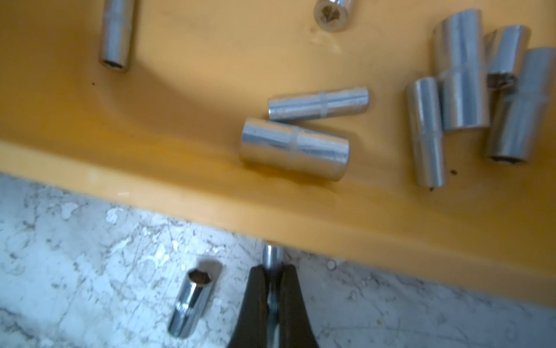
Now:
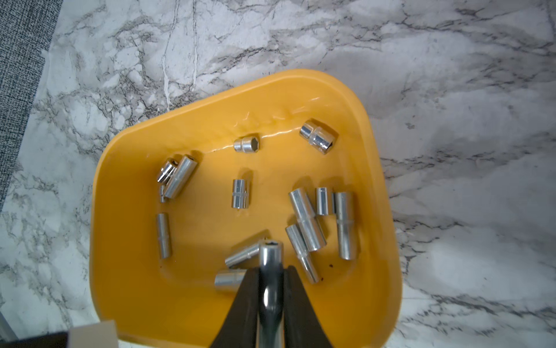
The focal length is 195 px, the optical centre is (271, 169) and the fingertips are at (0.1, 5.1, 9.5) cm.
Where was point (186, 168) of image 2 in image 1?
out of view
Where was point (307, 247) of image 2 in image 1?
[446, 123]
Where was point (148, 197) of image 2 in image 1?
out of view
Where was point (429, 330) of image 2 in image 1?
out of view
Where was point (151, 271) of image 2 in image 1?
[69, 80]
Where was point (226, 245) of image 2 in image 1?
[259, 89]
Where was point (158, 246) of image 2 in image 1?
[99, 32]
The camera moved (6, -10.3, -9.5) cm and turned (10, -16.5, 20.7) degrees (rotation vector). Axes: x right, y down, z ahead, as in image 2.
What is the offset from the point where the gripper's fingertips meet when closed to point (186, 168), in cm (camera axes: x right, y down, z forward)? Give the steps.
In image 1: out of view, so can't triangulate
Depth ≈ 21.1 cm
Right of the camera = (x − centre x) × depth / focal length = (186 − 271) × 21.1 / 195 = -9.2 cm
Down from the camera = (y − centre y) × depth / focal length = (168 − 169) × 21.1 / 195 = -0.1 cm
From the fingertips = (right, down, depth) − fingertips = (-9.2, -0.1, 21.1) − (0.1, 5.1, 9.5) = (-9.3, -5.2, 11.6) cm
Between the fingers? no
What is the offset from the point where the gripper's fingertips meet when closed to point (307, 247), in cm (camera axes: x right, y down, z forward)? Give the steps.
In image 1: (446, 123)
Lens distortion: small
Without the rotation = (446, 123) rotated by (-10, 16.5, -20.7) degrees = (531, 60)
Shift in x = 531 − 307 = 224 px
Pixels from centre = 531 − 271 = 260 px
Depth = (focal length × move right − pixels from centre × move ahead) / shift = (195 × 6 − 260 × (-9.5)) / 224 = (1170 − (-2470)) / 224 = 3640 / 224 = 16.2 cm
Right of the camera ≈ 3.0 cm
Down from the camera ≈ 6.1 cm
From the fingertips = (right, down, depth) − fingertips = (3.0, 6.1, 16.2) − (0.1, 5.1, 9.5) = (2.9, 1.0, 6.7) cm
Between the fingers? no
